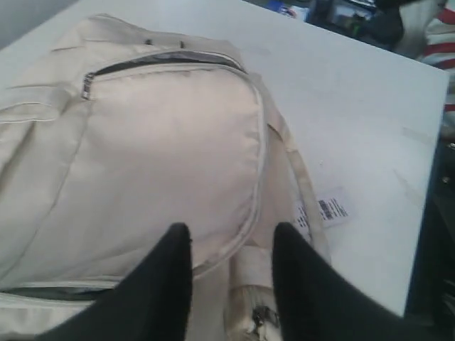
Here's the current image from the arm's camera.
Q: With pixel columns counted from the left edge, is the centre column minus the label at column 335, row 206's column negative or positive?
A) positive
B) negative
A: B) negative
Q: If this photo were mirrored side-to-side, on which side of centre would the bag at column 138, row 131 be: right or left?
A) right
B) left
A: A) right
